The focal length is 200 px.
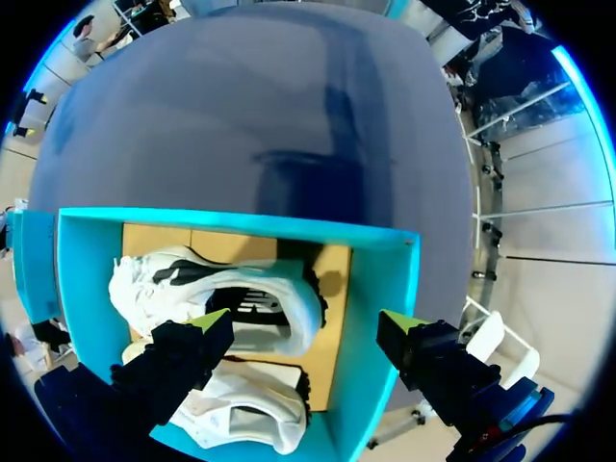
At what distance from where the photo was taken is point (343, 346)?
238mm

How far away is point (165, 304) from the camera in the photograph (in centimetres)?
14.4

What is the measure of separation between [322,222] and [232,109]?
0.857 ft

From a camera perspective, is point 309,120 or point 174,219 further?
point 309,120

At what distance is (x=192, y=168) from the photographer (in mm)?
248

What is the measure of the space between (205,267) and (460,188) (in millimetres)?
404

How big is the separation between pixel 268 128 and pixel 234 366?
32.9 centimetres

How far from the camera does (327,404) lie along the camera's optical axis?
24.6 cm

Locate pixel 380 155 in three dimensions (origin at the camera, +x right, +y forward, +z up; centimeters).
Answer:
(10.8, 26.6, 11.7)

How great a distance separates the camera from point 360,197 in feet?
0.86

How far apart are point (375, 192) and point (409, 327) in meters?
0.22

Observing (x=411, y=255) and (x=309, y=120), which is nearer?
(x=411, y=255)

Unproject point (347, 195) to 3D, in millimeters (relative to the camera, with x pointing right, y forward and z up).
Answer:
(55, 261, 53)

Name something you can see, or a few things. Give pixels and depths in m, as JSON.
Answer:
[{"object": "box", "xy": [385, 290], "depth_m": 0.151}]

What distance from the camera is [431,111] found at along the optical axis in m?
0.28

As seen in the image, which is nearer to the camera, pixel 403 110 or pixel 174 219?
pixel 174 219

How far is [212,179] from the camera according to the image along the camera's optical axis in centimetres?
25.0

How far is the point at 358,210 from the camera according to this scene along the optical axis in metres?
0.26
